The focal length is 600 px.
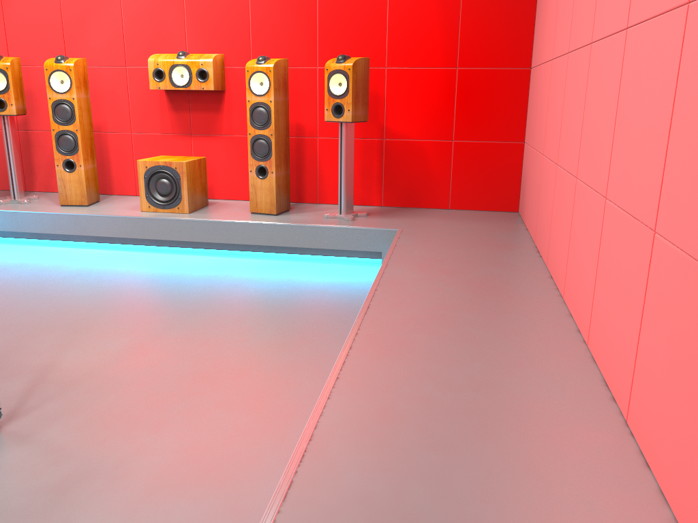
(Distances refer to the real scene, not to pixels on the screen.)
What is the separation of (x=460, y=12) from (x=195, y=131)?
84.0 inches

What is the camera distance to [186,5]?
175 inches

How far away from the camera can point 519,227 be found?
388 cm

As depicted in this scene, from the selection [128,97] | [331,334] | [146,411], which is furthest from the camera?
[128,97]

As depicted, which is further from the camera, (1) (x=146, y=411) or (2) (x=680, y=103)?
(1) (x=146, y=411)

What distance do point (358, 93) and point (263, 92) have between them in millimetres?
628

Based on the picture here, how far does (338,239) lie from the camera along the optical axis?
386 centimetres

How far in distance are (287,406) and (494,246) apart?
1.74 metres

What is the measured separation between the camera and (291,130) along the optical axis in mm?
4534

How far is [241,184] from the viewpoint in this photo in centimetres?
471

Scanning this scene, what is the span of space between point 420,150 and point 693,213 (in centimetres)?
330

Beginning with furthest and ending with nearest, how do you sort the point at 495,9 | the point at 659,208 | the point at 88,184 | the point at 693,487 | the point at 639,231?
1. the point at 88,184
2. the point at 495,9
3. the point at 639,231
4. the point at 659,208
5. the point at 693,487

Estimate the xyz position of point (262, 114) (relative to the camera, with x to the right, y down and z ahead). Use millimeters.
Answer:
(-575, -972, 4000)

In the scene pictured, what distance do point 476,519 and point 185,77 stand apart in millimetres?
3930

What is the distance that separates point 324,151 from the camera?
453 centimetres

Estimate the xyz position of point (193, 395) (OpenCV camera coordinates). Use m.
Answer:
(-0.56, 0.48, 2.18)

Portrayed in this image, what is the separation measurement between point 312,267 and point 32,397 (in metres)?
1.96

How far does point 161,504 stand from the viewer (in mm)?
1602

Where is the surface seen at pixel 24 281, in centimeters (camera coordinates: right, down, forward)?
(-186, 12, 347)

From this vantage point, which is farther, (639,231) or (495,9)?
(495,9)

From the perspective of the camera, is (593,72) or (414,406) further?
(593,72)

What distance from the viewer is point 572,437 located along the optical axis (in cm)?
148

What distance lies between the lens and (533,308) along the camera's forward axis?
2390mm
